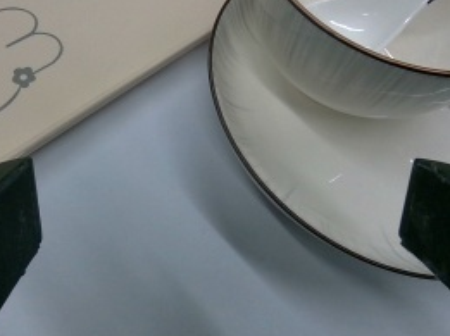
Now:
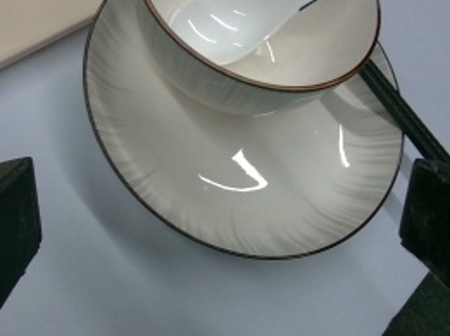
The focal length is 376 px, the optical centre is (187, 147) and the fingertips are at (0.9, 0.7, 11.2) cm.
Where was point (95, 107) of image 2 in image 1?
[226, 121]
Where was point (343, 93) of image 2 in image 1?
out of view
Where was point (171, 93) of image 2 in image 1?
[292, 110]
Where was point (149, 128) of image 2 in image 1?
[274, 145]
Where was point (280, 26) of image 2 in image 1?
[406, 23]
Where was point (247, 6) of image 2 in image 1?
[364, 8]
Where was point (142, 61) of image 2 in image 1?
[253, 78]
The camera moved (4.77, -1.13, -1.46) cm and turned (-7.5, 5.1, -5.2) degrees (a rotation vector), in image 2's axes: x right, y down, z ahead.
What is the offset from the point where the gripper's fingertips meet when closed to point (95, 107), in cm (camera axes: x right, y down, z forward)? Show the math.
Match in image 1: (226, 121)
Lens distortion: small
Corrected for the turn = (226, 121) rotated by (7.5, -5.1, 5.2) degrees = (197, 73)
Parallax in x = 197 - 95 = 102 px
Pixels from centre = 197 - 187 = 10 px
Depth = (focal length × move right - pixels from centre × move ahead) / parallax = (376 × 4.77 - 10 × (-1.46)) / 102 = (1793.52 - (-14.6)) / 102 = 1808.12 / 102 = 17.7 cm
Right of the camera = (x - centre x) × depth / focal length = (95 - 187) × 17.7 / 376 = -4.3 cm
Down from the camera = (y - centre y) × depth / focal length = (107 - 147) × 17.7 / 376 = -1.9 cm
From the fingertips = (right, down, depth) - fingertips = (-4.3, -1.9, 17.7) - (0.9, 0.7, 11.2) = (-5.2, -2.6, 6.5) cm
Between the fingers? no
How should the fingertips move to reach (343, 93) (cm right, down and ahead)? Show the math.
Match in image 1: out of view, so can't triangulate
Depth ≈ 23.7 cm
Right of the camera = (x - centre x) × depth / focal length = (343 - 187) × 23.7 / 376 = 9.8 cm
Down from the camera = (y - centre y) × depth / focal length = (93 - 147) × 23.7 / 376 = -3.4 cm
From the fingertips = (right, down, depth) - fingertips = (9.8, -3.4, 23.7) - (0.9, 0.7, 11.2) = (8.9, -4.1, 12.5) cm
Between the fingers? no
